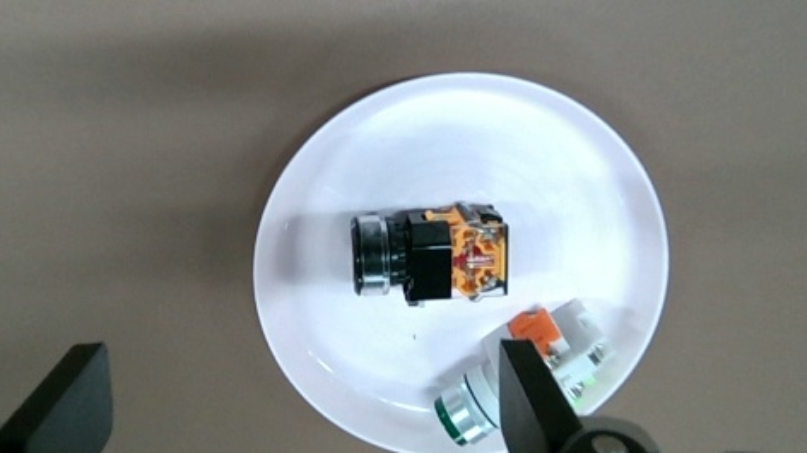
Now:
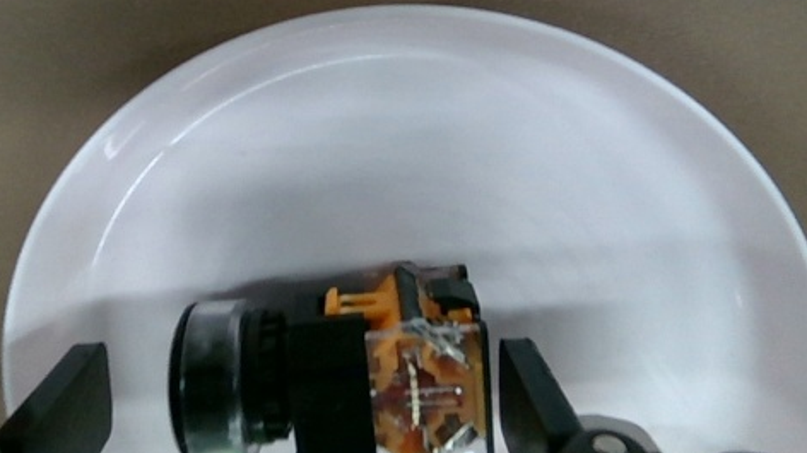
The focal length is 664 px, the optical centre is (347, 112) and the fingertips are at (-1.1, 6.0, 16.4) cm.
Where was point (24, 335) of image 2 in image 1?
[268, 228]
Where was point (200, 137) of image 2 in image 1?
[361, 133]
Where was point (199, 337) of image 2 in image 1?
[369, 231]
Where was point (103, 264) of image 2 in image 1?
[308, 195]
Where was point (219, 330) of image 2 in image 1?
[377, 228]
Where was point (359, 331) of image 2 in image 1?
[447, 227]
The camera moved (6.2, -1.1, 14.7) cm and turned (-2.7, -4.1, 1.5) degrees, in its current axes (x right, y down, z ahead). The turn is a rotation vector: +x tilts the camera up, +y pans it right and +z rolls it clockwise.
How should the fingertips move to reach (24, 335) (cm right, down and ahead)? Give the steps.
In image 1: (268, 228)
Lens distortion: small
Corrected for the turn = (268, 228) rotated by (2.7, 4.1, -1.5) degrees = (319, 197)
Shift in x = 319 - 24 = 295 px
Pixels from centre = 319 - 347 = -28 px
Depth = (focal length · move right - pixels from centre · move ahead) / shift = (664 · 6.2 - (-28) · 14.7) / 295 = (4116.8 - (-411.6)) / 295 = 4528.4 / 295 = 15.4 cm
Right of the camera ≈ -7.6 cm
Down from the camera ≈ 5.3 cm
Offset = (right, down, depth) - fingertips = (-7.6, 5.3, 15.4) - (-1.1, 6.0, 16.4) = (-6.5, -0.7, -1.0) cm
Between the fingers? no
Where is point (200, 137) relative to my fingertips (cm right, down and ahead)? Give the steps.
In image 1: (361, 133)
Lens distortion: small
Corrected for the turn = (361, 133) rotated by (2.7, 4.1, -1.5) degrees = (409, 101)
Shift in x = 409 - 200 = 209 px
Pixels from centre = 409 - 347 = 62 px
Depth = (focal length · move right - pixels from centre · move ahead) / shift = (664 · 6.2 - 62 · 14.7) / 209 = (4116.8 - 911.4) / 209 = 3205.4 / 209 = 15.3 cm
Right of the camera = (x - centre x) · depth / focal length = (200 - 347) · 15.3 / 664 = -3.4 cm
Down from the camera = (y - centre y) · depth / focal length = (137 - 112) · 15.3 / 664 = 0.6 cm
Offset = (right, down, depth) - fingertips = (-3.4, 0.6, 15.3) - (-1.1, 6.0, 16.4) = (-2.3, -5.4, -1.1) cm
Between the fingers? no
